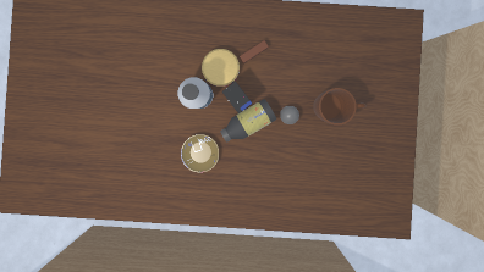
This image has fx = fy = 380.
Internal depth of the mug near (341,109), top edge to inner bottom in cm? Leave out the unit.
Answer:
8.4
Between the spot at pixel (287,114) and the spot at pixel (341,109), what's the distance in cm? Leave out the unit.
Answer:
13.1
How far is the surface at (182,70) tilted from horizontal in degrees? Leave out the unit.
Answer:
0
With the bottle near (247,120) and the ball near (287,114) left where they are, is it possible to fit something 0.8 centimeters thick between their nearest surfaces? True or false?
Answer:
True
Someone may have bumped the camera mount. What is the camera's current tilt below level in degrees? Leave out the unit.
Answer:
85
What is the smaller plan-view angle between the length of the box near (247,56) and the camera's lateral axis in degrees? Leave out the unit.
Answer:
33
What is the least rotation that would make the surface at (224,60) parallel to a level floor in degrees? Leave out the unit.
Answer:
0
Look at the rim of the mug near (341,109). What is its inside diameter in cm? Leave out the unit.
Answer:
7.1
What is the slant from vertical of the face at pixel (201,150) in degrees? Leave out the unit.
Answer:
90
